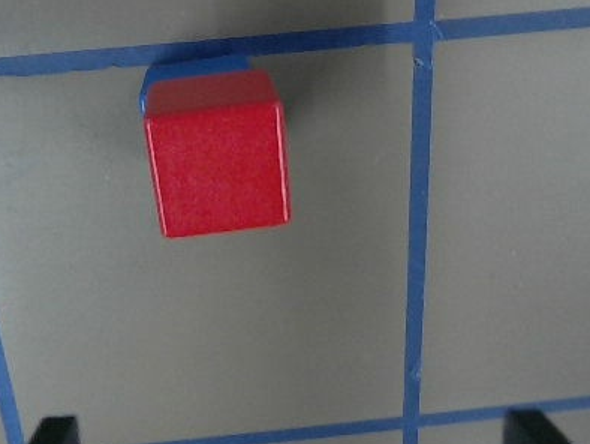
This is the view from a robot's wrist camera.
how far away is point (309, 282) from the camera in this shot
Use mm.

391 mm

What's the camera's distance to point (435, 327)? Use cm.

41.7 cm

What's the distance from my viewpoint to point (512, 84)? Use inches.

14.1 in

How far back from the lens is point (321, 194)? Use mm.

368 mm

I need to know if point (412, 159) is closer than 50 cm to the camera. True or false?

true

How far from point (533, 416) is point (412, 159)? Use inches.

9.2 in

